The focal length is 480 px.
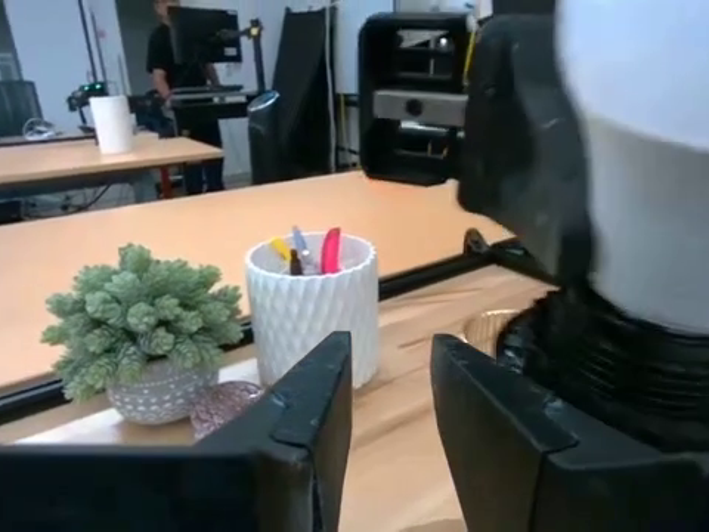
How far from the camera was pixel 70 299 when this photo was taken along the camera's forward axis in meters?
0.358

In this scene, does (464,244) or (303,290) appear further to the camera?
(464,244)

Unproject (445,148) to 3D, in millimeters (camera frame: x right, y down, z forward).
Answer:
(31, -41, 167)

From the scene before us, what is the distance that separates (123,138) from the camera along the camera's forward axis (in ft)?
7.207

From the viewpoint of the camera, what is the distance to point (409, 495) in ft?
1.100

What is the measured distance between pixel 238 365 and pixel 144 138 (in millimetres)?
2579

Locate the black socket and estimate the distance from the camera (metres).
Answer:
[658, 376], 0.102 metres

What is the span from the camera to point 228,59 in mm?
3037

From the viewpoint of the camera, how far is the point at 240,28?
297.5 centimetres

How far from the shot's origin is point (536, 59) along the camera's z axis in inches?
5.29

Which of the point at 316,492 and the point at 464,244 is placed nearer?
the point at 316,492

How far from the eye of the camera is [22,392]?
416 millimetres

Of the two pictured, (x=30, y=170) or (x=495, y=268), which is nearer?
(x=495, y=268)

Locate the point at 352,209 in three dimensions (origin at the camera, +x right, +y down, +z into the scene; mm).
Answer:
(-6, -130, 1100)

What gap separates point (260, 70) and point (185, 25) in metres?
0.498

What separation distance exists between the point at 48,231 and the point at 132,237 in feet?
0.687

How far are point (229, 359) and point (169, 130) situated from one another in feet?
9.336

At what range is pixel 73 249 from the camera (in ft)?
2.779
